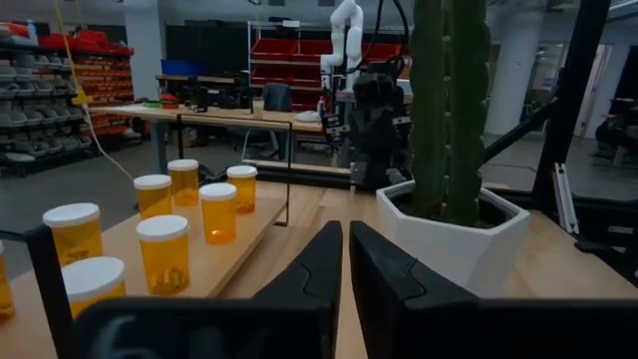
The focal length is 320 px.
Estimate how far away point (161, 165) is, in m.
2.942
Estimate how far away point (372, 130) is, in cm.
55.5
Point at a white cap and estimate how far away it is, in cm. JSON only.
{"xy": [72, 214], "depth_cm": 31.2}
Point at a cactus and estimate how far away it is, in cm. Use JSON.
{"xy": [451, 33], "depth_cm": 26.6}
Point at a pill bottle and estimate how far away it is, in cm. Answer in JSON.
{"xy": [162, 229], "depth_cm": 29.2}
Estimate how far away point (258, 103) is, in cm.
272.5
